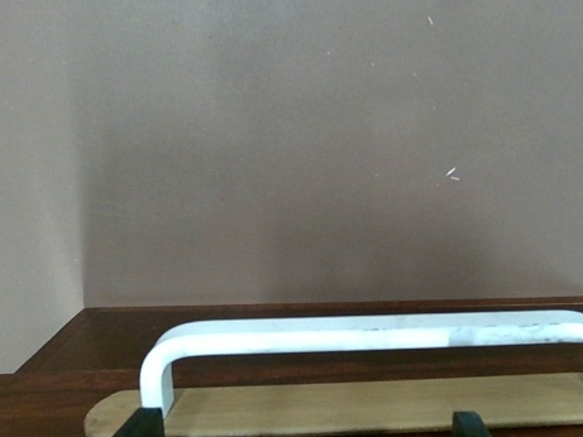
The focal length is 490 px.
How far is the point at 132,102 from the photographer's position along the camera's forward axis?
0.30m

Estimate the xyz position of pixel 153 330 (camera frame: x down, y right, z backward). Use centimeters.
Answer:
(6.6, -8.1, -29.4)

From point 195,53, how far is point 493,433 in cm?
24.6

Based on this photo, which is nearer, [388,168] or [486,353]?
[486,353]

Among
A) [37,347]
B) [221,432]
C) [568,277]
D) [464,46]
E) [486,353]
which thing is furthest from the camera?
[37,347]

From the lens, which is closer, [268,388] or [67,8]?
[268,388]

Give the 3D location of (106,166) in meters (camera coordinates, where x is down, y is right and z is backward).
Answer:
(-0.031, -0.110, -0.307)

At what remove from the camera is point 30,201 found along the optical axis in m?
0.31

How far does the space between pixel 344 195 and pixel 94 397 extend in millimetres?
179

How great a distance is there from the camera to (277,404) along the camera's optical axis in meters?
0.17

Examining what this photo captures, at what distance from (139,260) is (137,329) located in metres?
0.05

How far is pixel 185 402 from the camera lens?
0.17 metres

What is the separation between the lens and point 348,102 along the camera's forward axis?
11.53 inches

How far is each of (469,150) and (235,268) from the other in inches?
6.49

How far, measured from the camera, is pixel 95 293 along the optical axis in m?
0.33

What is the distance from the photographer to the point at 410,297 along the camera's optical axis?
0.32 meters

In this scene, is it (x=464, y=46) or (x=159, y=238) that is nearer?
(x=464, y=46)

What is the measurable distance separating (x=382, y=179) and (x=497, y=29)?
0.356 ft

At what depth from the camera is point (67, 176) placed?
310mm

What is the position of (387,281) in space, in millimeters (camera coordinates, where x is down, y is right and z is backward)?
(41, 64, -318)

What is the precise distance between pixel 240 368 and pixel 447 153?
0.18m

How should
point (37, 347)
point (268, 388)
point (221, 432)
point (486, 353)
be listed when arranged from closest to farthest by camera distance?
point (221, 432) < point (268, 388) < point (486, 353) < point (37, 347)

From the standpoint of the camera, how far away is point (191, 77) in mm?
293
